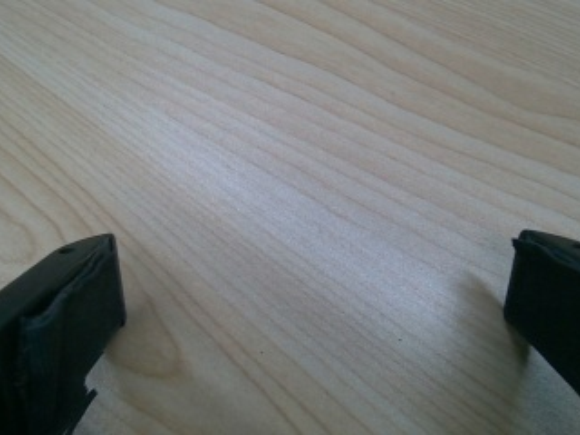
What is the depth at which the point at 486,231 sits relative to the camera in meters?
0.107

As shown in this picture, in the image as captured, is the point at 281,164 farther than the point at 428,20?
No

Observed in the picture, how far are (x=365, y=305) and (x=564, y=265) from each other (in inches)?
1.66

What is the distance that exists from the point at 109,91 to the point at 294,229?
7.7 centimetres

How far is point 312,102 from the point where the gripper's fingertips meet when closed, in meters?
0.045

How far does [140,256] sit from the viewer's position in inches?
3.98

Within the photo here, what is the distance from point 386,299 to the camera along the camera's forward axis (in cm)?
9.8

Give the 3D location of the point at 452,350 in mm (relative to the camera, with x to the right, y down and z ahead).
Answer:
(38, 31, 92)

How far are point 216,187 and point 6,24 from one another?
0.352ft

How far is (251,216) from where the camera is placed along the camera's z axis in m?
0.107

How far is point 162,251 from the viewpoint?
0.334 ft

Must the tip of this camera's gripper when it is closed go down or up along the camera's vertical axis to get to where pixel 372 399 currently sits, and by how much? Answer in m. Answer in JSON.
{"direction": "down", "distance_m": 0.034}

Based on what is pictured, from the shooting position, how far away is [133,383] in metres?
0.087

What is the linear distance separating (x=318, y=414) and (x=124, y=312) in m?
0.050

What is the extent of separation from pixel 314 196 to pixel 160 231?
4.3cm

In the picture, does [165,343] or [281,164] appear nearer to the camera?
[165,343]

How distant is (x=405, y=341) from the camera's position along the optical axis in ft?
0.306

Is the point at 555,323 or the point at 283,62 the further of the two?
the point at 283,62

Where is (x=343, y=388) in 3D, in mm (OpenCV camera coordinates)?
(12, 38, 88)

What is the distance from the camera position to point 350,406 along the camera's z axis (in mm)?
87

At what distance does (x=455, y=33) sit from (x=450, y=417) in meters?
0.125

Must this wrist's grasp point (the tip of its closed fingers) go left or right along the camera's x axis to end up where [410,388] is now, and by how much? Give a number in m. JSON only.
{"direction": "right", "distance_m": 0.021}

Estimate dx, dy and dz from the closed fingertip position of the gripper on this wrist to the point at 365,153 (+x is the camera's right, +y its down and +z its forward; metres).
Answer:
(0.017, -0.025, 0.005)

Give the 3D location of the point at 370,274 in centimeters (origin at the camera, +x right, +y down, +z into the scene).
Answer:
(2.0, 1.4, 10.0)

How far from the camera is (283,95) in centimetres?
12.7

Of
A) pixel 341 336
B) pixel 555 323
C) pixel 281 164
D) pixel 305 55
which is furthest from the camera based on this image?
pixel 305 55

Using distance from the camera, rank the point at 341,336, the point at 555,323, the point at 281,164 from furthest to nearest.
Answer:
the point at 281,164, the point at 341,336, the point at 555,323
